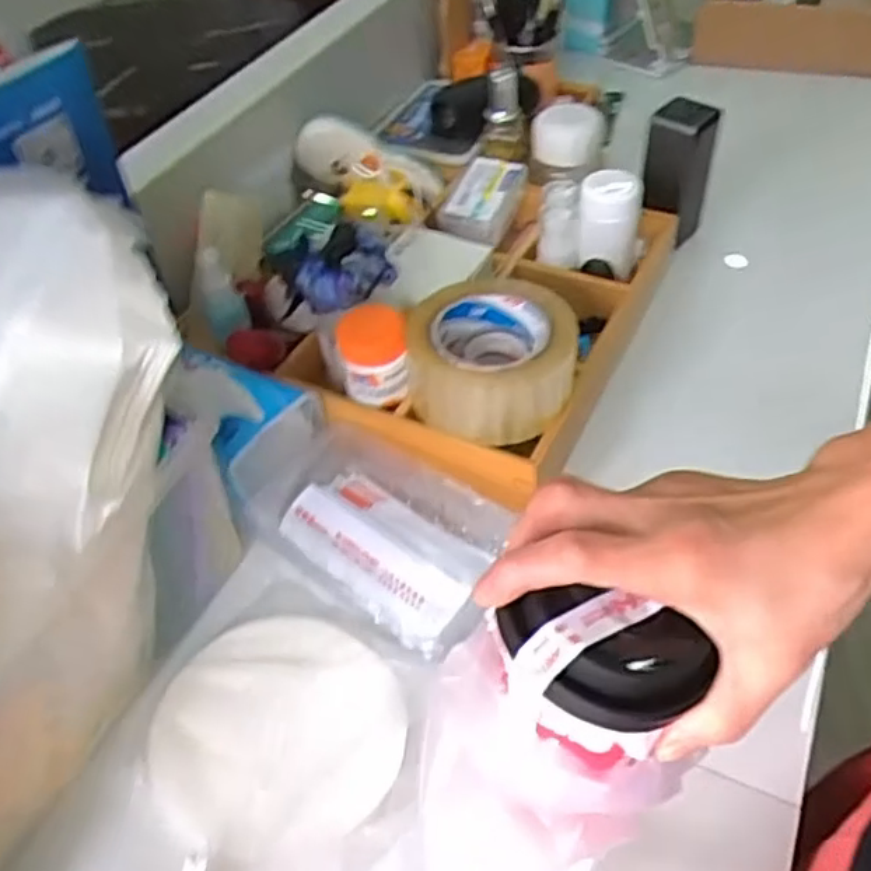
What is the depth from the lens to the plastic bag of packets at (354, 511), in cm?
55.1
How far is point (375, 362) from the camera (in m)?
0.567
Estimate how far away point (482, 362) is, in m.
0.554
